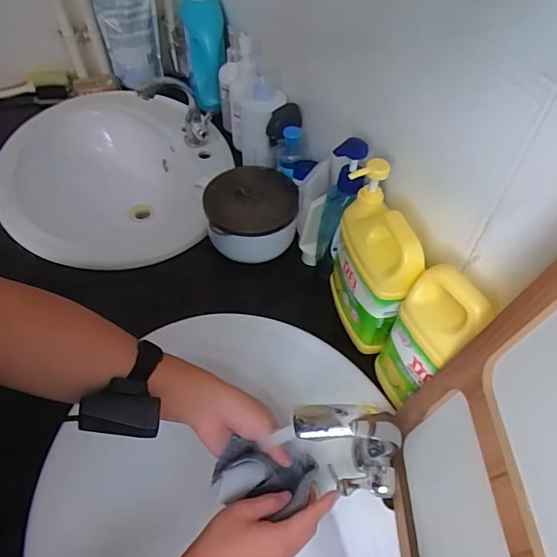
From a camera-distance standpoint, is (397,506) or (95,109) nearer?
(397,506)

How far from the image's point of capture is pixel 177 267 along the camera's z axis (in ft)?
2.604

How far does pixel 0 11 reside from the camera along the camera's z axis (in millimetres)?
1065

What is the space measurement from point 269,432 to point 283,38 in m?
1.074

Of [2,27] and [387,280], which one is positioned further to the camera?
[2,27]

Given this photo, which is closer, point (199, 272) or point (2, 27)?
point (199, 272)

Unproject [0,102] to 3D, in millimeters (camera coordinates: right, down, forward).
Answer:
(-677, -430, 1107)

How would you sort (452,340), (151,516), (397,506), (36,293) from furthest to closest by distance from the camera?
1. (151,516)
2. (397,506)
3. (452,340)
4. (36,293)

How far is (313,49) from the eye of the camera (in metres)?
1.218

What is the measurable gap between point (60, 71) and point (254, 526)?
114.4 cm

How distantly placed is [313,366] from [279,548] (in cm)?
25.5

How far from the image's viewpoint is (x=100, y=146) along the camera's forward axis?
107.9 centimetres

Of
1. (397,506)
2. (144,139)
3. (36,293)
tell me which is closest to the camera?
(36,293)

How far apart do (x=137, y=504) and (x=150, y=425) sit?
301 mm

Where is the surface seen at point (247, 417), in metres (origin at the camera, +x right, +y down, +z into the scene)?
(-0.034, 0.155, 0.503)

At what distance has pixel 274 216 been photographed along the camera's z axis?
720 mm

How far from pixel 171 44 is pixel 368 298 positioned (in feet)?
3.098

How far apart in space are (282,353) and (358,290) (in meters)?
0.150

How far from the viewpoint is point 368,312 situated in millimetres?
585

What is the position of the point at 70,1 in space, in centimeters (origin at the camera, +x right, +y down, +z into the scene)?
(-49.1, -65.4, 107.2)

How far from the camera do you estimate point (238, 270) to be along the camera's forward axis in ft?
2.560

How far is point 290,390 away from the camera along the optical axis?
61.6cm

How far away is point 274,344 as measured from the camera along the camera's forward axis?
660 mm
